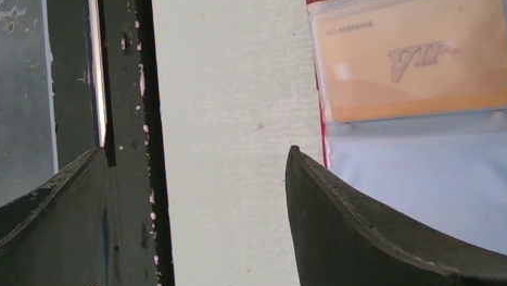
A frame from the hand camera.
[request] If you convert top-origin pixel y to y-up coordinates using y' = height - y, which has the larger y', the gold card at [417, 59] or the wallet at [433, 113]?
[reply] The gold card.
[request] Which way should the camera pan to bring the wallet at [433, 113] to the centre of the view, right or left?
[reply] Right.
[request] If a conveyor moved the wallet at [433, 113] sideways until it reached the gripper, would it carry the wallet at [433, 113] left or right in the camera image?
[reply] Left.
